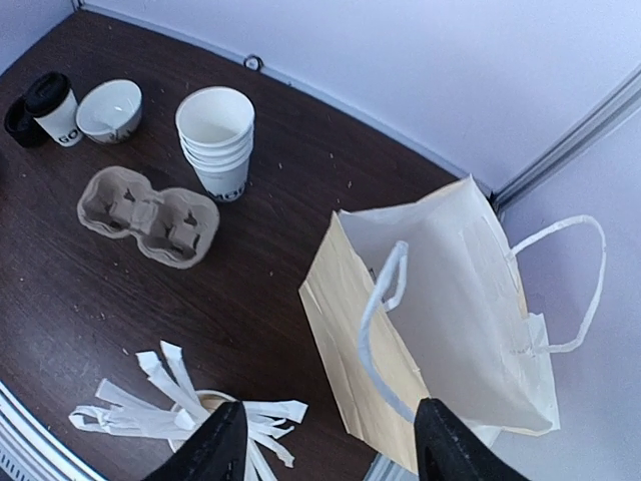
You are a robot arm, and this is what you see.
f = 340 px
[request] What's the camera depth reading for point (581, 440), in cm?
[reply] Point (581, 440) appears at a camera distance of 19.6 cm.
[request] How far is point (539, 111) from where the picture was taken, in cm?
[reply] Measured from the camera, point (539, 111) is 41.8 cm away.
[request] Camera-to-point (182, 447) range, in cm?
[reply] In this image, the depth of point (182, 447) is roughly 6.5 cm.
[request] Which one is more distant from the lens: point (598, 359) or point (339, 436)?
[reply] Seen from the camera, of point (598, 359) and point (339, 436) the further one is point (339, 436).
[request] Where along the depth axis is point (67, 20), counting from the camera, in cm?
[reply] Point (67, 20) appears at a camera distance of 57.7 cm.
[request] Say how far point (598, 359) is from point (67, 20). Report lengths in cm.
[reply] The distance separating point (598, 359) and point (67, 20) is roughly 119.8 cm.
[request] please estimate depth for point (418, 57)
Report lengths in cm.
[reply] By my estimate, point (418, 57) is 45.7 cm from the camera.
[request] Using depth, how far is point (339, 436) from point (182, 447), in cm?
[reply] The direct distance between point (339, 436) and point (182, 447) works out to 40.0 cm.
